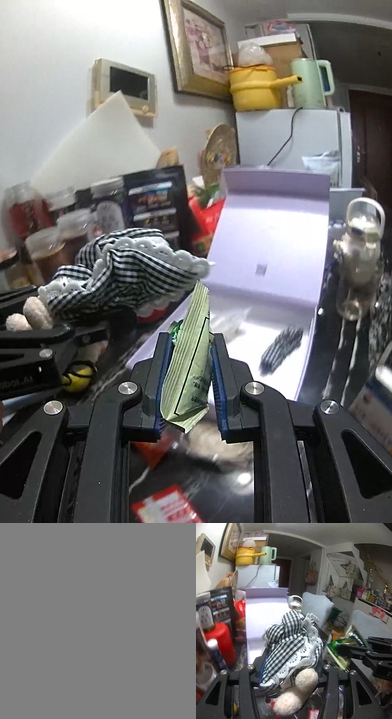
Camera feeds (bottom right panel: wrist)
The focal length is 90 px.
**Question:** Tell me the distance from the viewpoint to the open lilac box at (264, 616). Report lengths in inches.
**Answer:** 16.3

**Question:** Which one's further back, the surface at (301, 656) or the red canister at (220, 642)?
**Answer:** red canister at (220, 642)

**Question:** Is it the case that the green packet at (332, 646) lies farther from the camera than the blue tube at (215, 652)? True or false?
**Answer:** false

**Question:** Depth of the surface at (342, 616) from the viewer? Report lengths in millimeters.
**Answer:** 1965

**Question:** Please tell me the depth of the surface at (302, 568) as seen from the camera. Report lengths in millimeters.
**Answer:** 2936

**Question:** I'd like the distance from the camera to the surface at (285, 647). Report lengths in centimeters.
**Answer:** 7.9

